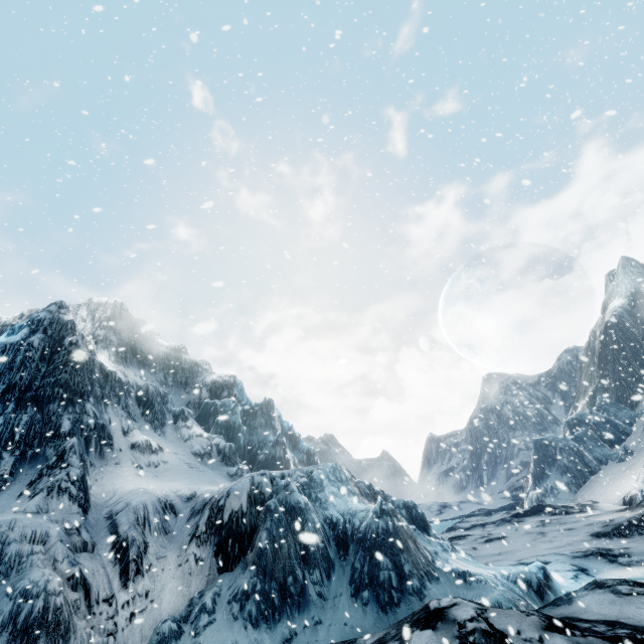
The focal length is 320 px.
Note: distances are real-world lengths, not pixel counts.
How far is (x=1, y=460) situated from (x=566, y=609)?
2179cm

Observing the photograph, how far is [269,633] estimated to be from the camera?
28.4ft

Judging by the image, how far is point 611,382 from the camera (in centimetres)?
4616

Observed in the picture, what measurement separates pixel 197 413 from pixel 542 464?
132ft

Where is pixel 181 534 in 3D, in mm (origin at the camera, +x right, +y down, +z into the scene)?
(-5143, 7797, 11797)

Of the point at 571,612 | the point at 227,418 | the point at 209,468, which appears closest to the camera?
the point at 571,612

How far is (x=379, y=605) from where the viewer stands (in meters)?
9.12

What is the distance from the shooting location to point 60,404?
1864cm

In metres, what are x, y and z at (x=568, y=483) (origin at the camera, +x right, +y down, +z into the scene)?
(26.43, 17.35, 34.59)

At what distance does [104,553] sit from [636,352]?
62.9 meters

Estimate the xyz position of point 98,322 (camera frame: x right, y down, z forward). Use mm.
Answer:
(-23793, 53, 34219)

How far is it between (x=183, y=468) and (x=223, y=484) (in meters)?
3.23

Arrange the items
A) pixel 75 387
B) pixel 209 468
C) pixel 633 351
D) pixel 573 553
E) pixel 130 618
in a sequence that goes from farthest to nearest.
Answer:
pixel 633 351
pixel 209 468
pixel 75 387
pixel 573 553
pixel 130 618

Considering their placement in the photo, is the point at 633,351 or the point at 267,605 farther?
the point at 633,351

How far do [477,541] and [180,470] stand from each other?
1919 cm

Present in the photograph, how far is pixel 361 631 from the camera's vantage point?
849 centimetres

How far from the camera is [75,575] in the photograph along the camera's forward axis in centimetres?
850

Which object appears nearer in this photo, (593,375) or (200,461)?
(200,461)

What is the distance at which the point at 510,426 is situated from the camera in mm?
79312

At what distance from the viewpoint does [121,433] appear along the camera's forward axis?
68.8ft

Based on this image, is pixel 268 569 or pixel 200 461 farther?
pixel 200 461

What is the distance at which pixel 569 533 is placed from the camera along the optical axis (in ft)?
59.8

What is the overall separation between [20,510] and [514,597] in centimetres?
1509
